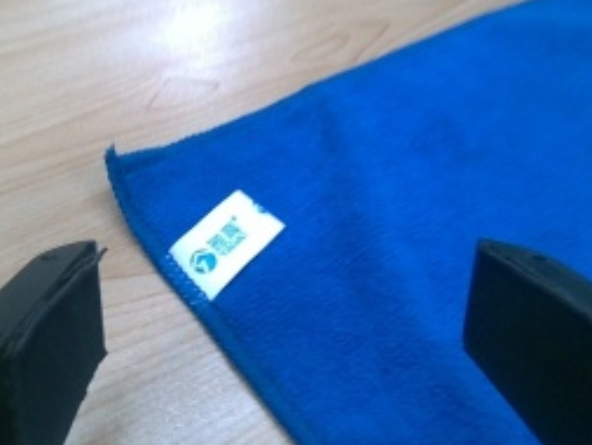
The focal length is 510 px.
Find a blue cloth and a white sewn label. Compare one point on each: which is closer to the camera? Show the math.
Blue cloth: at (527, 132), depth ≈ 20.9 cm
White sewn label: at (237, 228), depth ≈ 16.4 cm
Comparison: 16.4 < 20.9
Closer: white sewn label
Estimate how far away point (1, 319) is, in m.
0.068
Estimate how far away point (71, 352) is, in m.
0.081
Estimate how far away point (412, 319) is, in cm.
15.3
